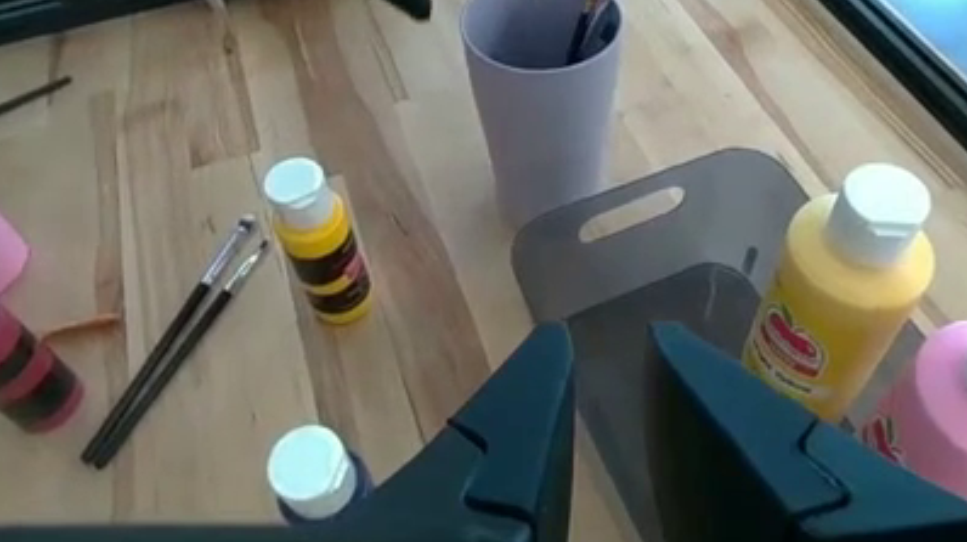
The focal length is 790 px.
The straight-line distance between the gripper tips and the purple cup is 0.246 metres.
